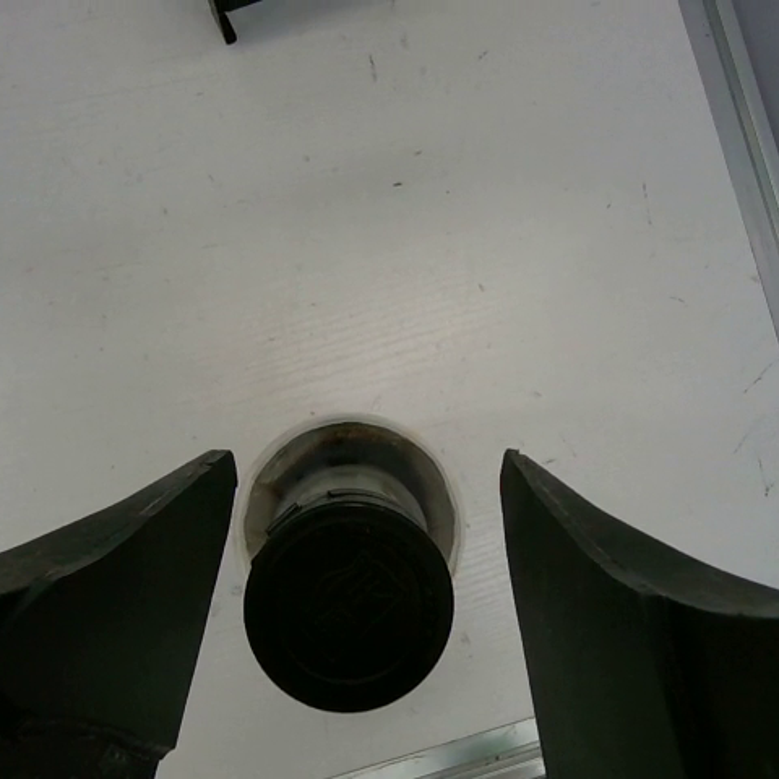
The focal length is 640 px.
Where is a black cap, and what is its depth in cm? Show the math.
Position in the image: (348, 593)
Edges: (271, 529), (421, 679)
Size in pixels = √((421 − 271)² + (679 − 529)²) = 212 px
Physical size ≈ 3.2 cm
Depth = focal length × physical size / size in pixels = 640 × 3.2 / 212 = 9.7 cm
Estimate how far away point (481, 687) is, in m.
0.336
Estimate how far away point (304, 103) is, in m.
0.351
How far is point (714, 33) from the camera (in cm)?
37.9
